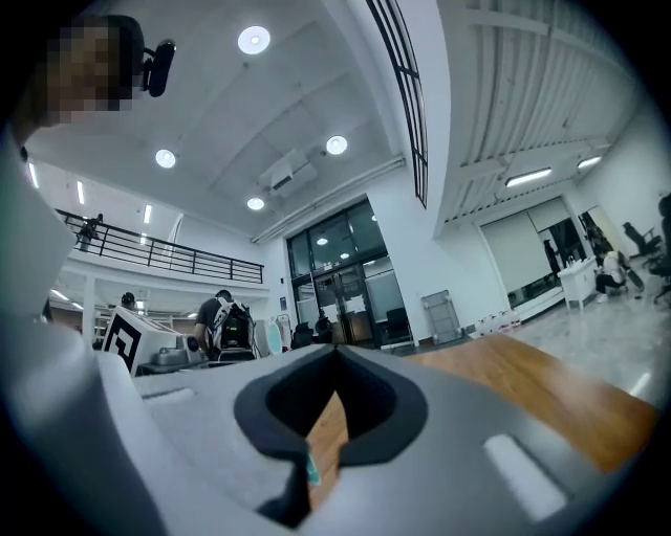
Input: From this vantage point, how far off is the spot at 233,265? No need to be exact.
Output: 197 inches
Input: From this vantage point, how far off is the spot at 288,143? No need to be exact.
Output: 151 inches
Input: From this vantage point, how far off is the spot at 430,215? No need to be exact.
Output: 117 inches
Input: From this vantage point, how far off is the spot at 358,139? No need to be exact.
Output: 159 inches
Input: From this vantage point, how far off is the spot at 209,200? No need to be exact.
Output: 178 inches
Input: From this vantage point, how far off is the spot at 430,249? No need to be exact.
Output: 141 inches
